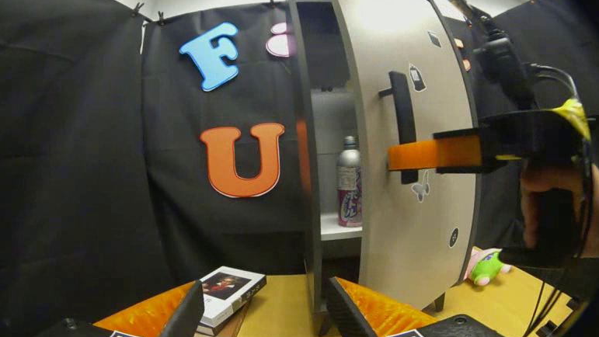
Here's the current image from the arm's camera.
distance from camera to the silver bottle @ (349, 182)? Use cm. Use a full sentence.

The silver bottle @ (349, 182) appears at a camera distance of 46.8 centimetres.

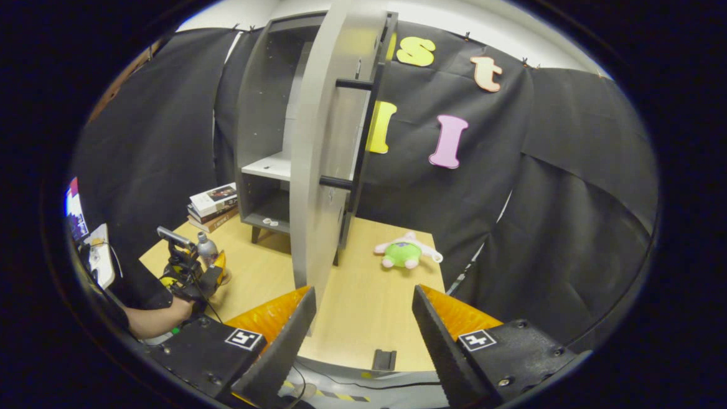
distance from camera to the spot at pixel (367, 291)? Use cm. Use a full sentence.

The spot at pixel (367, 291) appears at a camera distance of 52.2 centimetres.

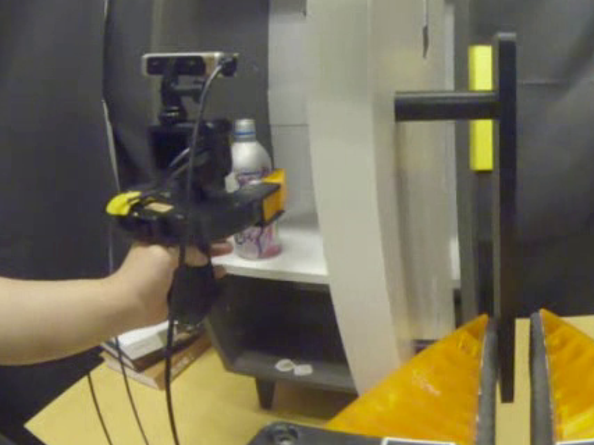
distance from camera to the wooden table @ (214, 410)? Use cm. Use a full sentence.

The wooden table @ (214, 410) appears at a camera distance of 64.0 centimetres.

